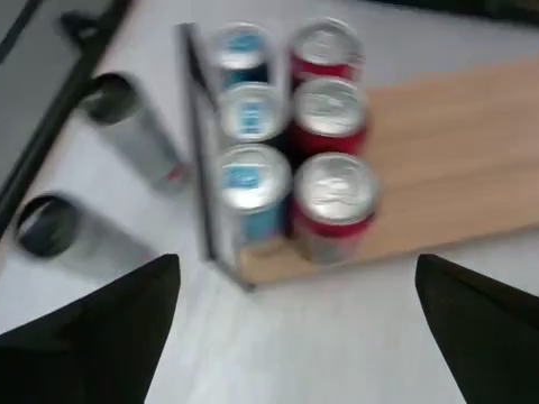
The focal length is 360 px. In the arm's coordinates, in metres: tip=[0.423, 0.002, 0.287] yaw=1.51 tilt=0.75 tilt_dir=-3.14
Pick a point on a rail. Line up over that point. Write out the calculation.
Rail: at (198, 146)
Where the gripper would land: (289, 333)
Error right in the image ≈ -0.062 m
Error up in the image ≈ 0.112 m
Image right, in the arm's axes = (cos(yaw), sin(yaw)) = (cos(1.51), sin(1.51)) = (0.061, 0.998)
Image up, in the arm's axes = (-sin(yaw), cos(yaw)) = (-0.998, 0.061)
Move = error right · image right + error up · image up = -0.062 · (0.061, 0.998) + 0.112 · (-0.998, 0.061) = (-0.116, -0.055) m
New position = tip + move = (0.423, 0.002) + (-0.116, -0.055) = (0.307, -0.053) m
Length of the move = √((-0.116)² + (-0.055)²) = 0.128 m
Lined up before moving (within 0.02 m)? 0.128 ≥ 0.02, so no
